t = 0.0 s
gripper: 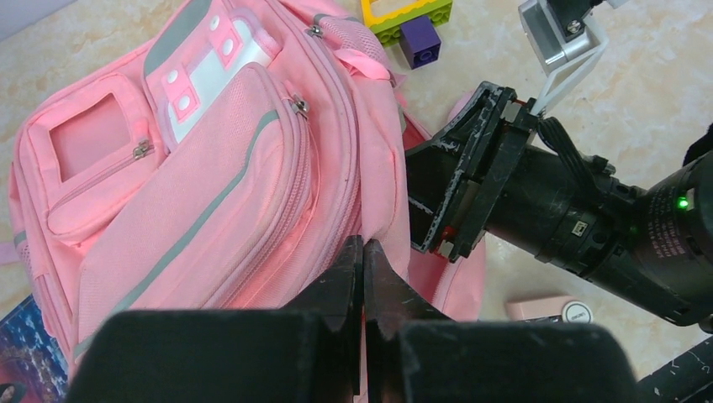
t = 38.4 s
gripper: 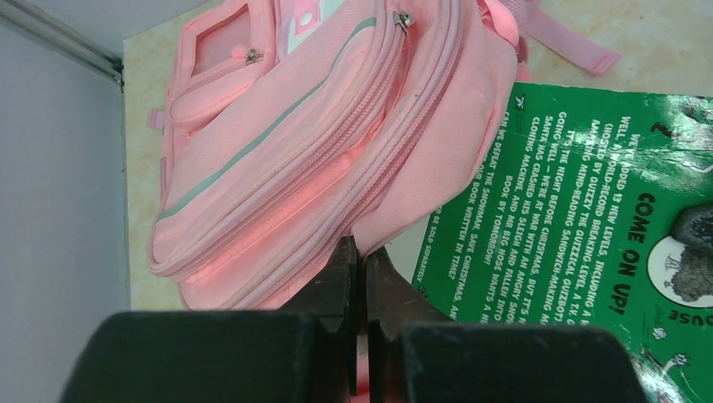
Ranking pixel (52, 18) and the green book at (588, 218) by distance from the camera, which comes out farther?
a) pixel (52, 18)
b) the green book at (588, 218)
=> a) pixel (52, 18)
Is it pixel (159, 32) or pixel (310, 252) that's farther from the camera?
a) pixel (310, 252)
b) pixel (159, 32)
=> b) pixel (159, 32)
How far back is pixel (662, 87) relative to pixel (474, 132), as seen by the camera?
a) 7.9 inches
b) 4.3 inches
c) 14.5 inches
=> a) 7.9 inches
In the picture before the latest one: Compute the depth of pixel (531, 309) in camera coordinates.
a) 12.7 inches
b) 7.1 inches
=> a) 12.7 inches
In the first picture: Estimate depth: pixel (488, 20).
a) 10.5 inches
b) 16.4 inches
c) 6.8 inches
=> b) 16.4 inches
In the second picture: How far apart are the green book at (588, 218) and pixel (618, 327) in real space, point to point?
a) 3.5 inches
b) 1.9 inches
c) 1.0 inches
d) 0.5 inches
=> b) 1.9 inches
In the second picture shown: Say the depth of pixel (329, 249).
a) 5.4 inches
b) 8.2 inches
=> a) 5.4 inches
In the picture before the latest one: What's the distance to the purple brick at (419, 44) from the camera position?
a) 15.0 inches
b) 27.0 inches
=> a) 15.0 inches
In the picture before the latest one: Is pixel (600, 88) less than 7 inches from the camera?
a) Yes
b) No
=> b) No
